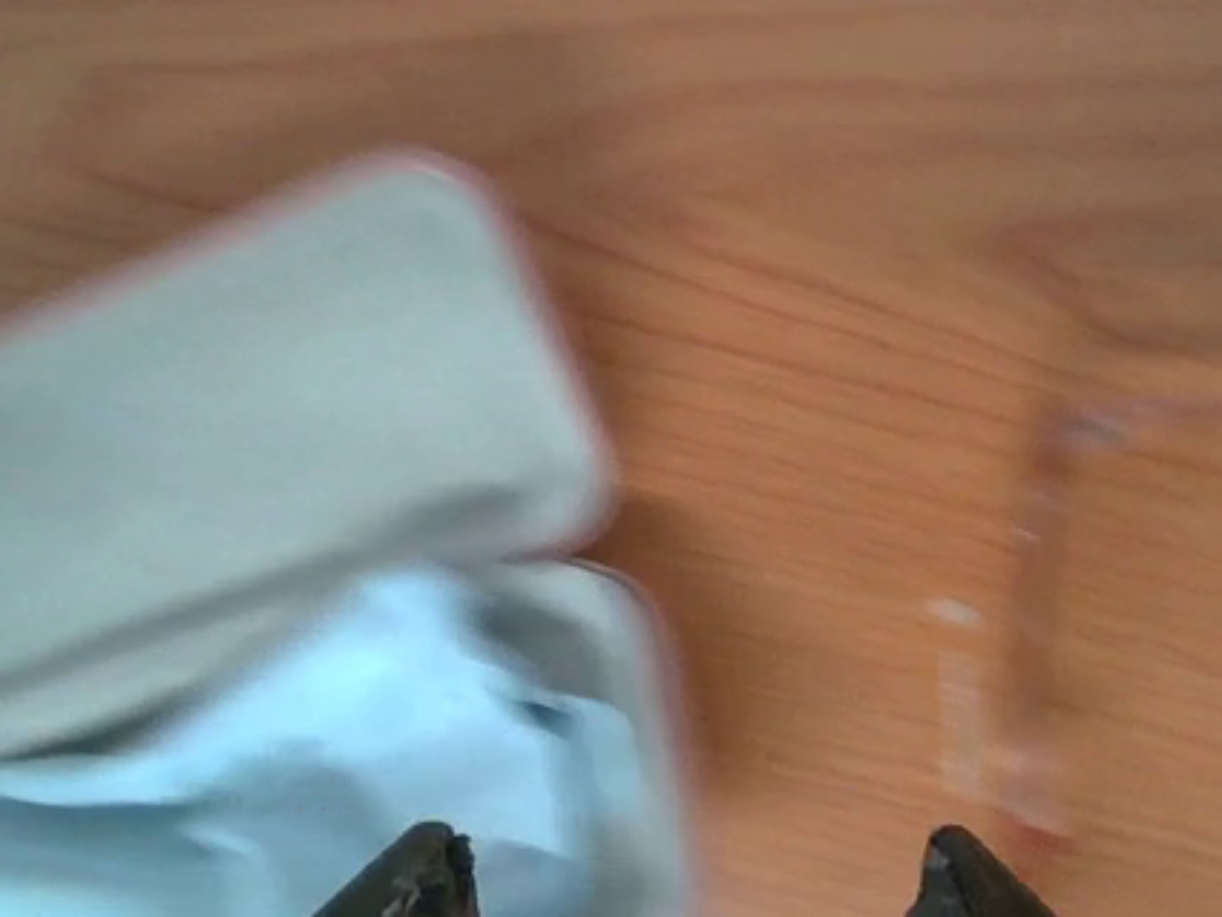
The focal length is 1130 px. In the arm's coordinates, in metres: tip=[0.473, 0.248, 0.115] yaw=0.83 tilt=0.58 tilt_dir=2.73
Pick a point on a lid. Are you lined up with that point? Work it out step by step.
Lid: at (24, 541)
Going straight down, the gripper lands at: (816, 710)
Gap right in the picture ~ -0.148 m
Gap up in the picture ~ 0.030 m
Picture right, in the arm's axes = (cos(yaw), sin(yaw)) = (cos(0.83), sin(0.83)) = (0.675, 0.738)
Picture up, in the arm's axes = (-sin(yaw), cos(yaw)) = (-0.738, 0.675)
Move = gap right * picture right + gap up * picture up = -0.148 * (0.675, 0.738) + 0.030 * (-0.738, 0.675) = (-0.122, -0.089) m
New position = tip + move = (0.473, 0.248) + (-0.122, -0.089) = (0.351, 0.159) m
Distance to move = sqrt((-0.122)**2 + (-0.089)**2) = 0.151 m
Lined up (within 0.02 m)? 0.151 >= 0.02, so no
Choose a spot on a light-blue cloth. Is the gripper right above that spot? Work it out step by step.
Light-blue cloth: at (70, 901)
Going straight down, the gripper lands at: (816, 710)
Gap right in the picture ~ -0.125 m
Gap up in the picture ~ -0.032 m
Picture right, in the arm's axes = (cos(yaw), sin(yaw)) = (cos(0.83), sin(0.83)) = (0.675, 0.738)
Picture up, in the arm's axes = (-sin(yaw), cos(yaw)) = (-0.738, 0.675)
Move = gap right * picture right + gap up * picture up = -0.125 * (0.675, 0.738) + (-0.032) * (-0.738, 0.675) = (-0.061, -0.114) m
New position = tip + move = (0.473, 0.248) + (-0.061, -0.114) = (0.412, 0.134) m
Distance to move = sqrt((-0.061)**2 + (-0.114)**2) = 0.129 m
Lined up (within 0.02 m)? 0.129 >= 0.02, so no
